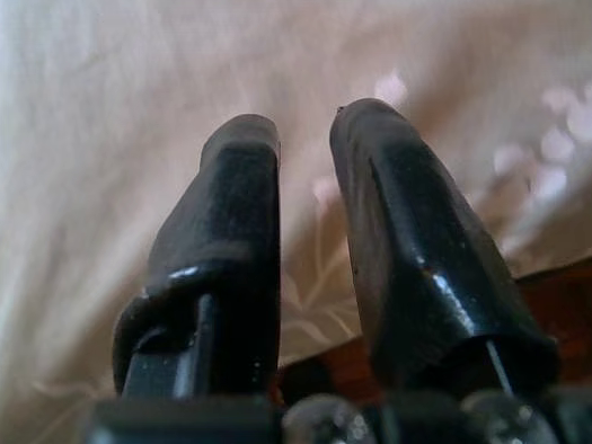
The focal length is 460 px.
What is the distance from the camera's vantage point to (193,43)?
161mm

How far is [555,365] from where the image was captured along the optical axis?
7.1cm

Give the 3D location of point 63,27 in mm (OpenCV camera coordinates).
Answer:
(-87, -73, 167)

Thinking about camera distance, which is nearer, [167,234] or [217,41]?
[167,234]

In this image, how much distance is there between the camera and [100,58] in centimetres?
16.5

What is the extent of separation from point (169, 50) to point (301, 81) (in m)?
0.049

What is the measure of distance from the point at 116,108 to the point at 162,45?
2.8 centimetres

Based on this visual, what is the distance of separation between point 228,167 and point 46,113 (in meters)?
0.128

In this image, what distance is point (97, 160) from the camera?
0.537 ft

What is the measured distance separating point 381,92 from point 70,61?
11.5 cm

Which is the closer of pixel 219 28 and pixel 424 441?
pixel 424 441

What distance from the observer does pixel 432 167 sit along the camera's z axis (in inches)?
2.73

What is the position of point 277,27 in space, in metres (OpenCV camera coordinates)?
(-0.007, -0.069, 0.159)

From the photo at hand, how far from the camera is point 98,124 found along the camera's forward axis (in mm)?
163

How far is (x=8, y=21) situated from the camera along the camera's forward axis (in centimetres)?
17.0

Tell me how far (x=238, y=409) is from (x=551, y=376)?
0.049 metres

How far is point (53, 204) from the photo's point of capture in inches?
6.52

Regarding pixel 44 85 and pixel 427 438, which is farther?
pixel 44 85

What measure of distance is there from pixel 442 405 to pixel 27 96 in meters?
0.174

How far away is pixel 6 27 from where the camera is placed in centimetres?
17.0

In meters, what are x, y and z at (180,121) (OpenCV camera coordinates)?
(-0.041, -0.036, 0.161)
